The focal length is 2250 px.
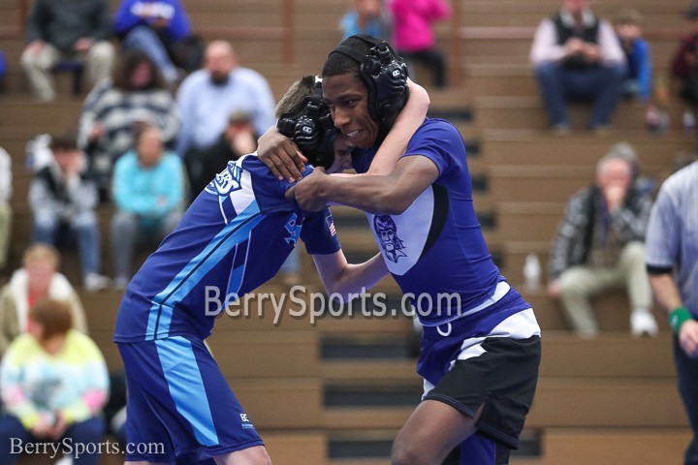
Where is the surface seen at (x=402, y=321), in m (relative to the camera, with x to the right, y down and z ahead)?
(0.38, 0.63, 16.11)

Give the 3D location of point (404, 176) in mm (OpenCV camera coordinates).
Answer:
(186, -186, 7531)

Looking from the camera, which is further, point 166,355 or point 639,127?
point 639,127

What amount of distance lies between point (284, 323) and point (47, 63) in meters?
4.96

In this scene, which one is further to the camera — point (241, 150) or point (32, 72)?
point (32, 72)

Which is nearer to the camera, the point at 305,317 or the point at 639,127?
the point at 305,317

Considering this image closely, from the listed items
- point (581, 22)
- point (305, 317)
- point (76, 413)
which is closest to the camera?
point (76, 413)

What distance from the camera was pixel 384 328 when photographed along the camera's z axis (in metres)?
16.0

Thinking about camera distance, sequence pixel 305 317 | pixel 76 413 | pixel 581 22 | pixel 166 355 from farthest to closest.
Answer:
pixel 581 22 > pixel 305 317 > pixel 76 413 > pixel 166 355

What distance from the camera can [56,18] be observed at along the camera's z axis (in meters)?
19.8

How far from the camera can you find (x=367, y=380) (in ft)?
50.9

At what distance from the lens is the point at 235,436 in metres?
7.71

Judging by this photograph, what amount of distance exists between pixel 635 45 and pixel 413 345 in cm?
511

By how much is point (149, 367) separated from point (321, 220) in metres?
1.12

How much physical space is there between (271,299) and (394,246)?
7497 millimetres

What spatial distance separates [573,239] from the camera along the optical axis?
15.8 m

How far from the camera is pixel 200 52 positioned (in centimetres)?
2016

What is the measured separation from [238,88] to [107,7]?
2907mm

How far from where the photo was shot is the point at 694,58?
19484mm

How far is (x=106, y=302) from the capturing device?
1561 centimetres

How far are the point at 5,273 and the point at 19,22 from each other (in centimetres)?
532

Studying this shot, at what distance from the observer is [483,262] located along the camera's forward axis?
8.09 meters

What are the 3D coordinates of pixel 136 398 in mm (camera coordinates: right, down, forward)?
(-755, 590, 8000)
